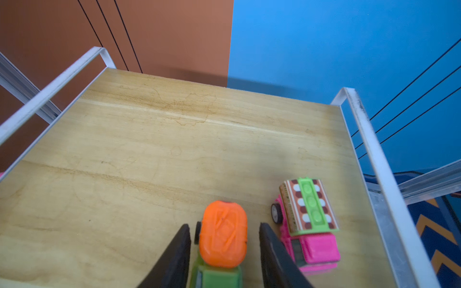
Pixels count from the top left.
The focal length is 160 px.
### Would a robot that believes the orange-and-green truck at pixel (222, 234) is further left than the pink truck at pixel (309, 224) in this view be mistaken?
no

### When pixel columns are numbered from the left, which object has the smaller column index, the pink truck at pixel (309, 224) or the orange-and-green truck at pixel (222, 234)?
the orange-and-green truck

